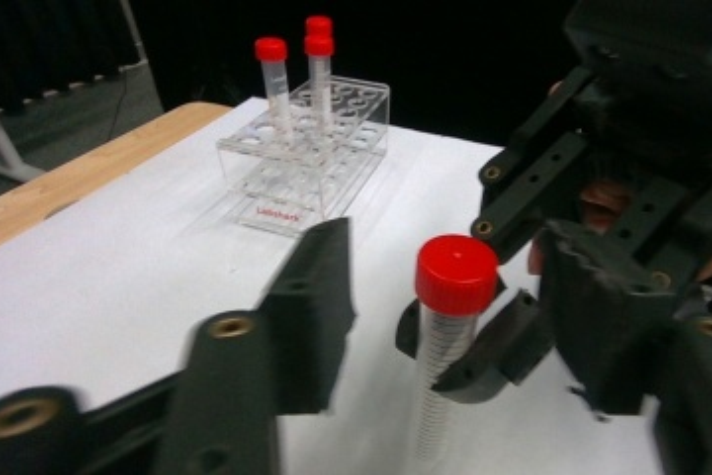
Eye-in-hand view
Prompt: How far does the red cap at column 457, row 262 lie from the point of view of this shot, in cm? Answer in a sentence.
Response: The red cap at column 457, row 262 sits 11.0 cm from the camera.

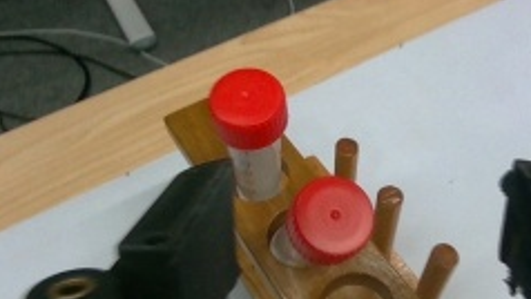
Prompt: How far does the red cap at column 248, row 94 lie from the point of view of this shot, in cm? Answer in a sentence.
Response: The red cap at column 248, row 94 sits 13.0 cm from the camera.

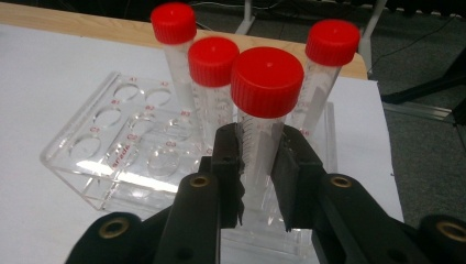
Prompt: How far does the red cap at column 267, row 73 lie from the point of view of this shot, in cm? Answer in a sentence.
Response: The red cap at column 267, row 73 sits 5.4 cm from the camera.

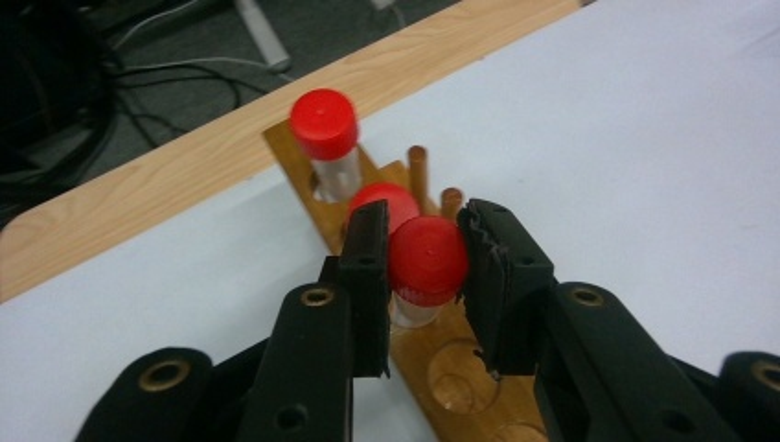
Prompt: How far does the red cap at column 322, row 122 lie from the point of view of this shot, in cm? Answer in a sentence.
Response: The red cap at column 322, row 122 sits 12.1 cm from the camera.

